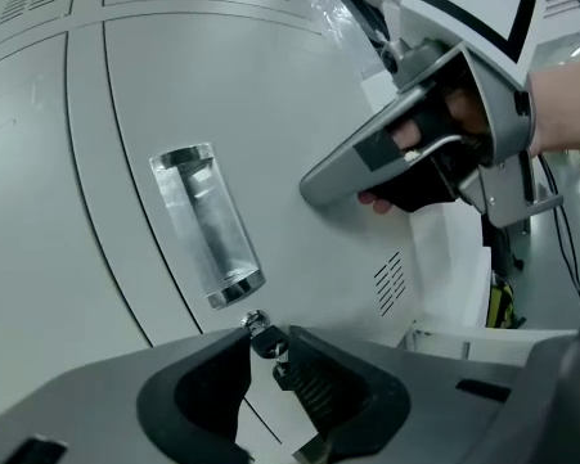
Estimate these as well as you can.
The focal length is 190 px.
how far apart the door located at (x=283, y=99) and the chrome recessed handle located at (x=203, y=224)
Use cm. That's roughly 13.6 centimetres.
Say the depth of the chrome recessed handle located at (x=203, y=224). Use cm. Around 11.9 centimetres.
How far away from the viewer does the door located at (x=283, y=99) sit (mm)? 161 millimetres.
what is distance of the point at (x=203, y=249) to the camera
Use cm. It's roughly 11.8 centimetres from the lens.
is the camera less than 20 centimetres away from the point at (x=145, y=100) Yes.
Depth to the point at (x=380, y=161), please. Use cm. Estimated at 10.6 centimetres.
